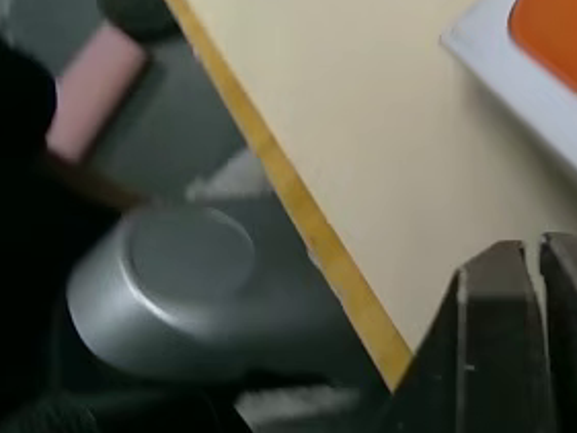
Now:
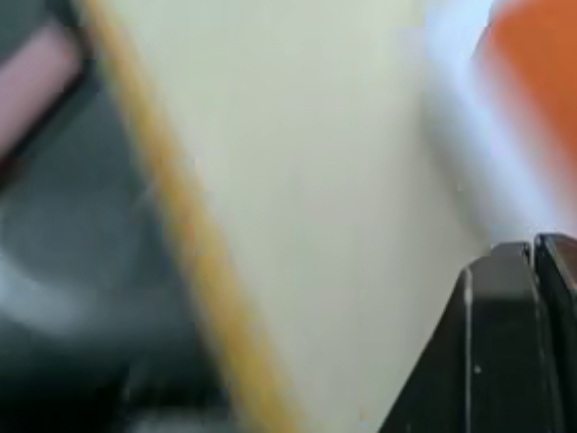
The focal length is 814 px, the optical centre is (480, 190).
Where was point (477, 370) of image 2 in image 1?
on the gripper
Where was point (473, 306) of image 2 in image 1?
on the gripper
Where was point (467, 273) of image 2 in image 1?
on the gripper
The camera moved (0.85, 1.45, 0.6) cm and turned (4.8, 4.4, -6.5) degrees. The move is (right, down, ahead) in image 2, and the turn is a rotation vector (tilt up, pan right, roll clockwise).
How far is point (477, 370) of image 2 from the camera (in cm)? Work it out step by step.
Match in image 1: it moves with the camera, so can't triangulate
Depth by eye ~ 6.7 cm
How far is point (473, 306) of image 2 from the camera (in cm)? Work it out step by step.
Match in image 1: it moves with the camera, so can't triangulate
Depth by eye ~ 7.5 cm
